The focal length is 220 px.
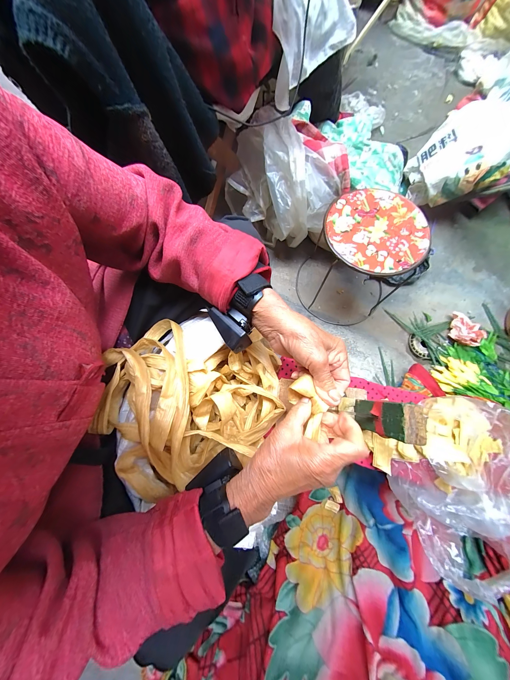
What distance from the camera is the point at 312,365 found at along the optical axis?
0.236 meters

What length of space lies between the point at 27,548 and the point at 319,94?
1.280m

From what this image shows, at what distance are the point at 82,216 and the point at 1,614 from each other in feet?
1.028

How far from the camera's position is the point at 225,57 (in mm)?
474

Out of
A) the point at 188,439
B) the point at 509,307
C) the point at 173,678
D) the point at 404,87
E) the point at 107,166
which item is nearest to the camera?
the point at 107,166

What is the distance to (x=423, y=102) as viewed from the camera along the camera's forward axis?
3.290 ft

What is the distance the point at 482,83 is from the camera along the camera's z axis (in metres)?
0.877

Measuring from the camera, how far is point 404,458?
0.296 meters

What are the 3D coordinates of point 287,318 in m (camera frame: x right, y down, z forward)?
(0.036, -0.025, 0.246)

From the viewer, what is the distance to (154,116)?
0.448 m

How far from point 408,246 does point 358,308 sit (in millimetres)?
302

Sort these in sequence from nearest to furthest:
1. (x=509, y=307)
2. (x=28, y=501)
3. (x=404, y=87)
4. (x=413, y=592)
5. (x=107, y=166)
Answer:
(x=28, y=501) → (x=107, y=166) → (x=413, y=592) → (x=509, y=307) → (x=404, y=87)

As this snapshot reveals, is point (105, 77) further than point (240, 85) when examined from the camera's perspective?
No

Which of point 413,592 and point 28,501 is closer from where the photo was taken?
point 28,501

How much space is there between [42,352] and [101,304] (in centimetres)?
20.5

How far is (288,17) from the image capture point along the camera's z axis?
21.70 inches

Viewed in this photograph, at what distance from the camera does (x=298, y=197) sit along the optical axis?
2.115 feet

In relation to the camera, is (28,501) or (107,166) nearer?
(28,501)

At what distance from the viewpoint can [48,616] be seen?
16.9 centimetres

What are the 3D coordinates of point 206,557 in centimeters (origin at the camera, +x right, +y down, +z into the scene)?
(-4.5, 20.0, 20.0)

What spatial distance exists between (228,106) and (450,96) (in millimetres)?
1098

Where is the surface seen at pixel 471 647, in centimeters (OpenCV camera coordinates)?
(34.1, 48.5, 34.3)

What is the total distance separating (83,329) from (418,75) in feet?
5.825
